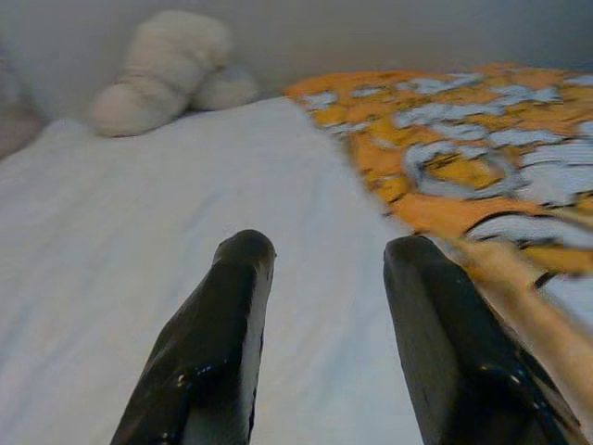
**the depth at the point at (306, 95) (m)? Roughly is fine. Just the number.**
1.09

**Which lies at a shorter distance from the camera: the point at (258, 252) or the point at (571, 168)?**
point at (258, 252)

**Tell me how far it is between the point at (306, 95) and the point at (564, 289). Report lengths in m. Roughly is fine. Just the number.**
0.90

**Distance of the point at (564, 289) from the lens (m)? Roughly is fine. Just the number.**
0.32

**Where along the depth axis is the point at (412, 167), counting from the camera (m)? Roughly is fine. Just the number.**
0.59

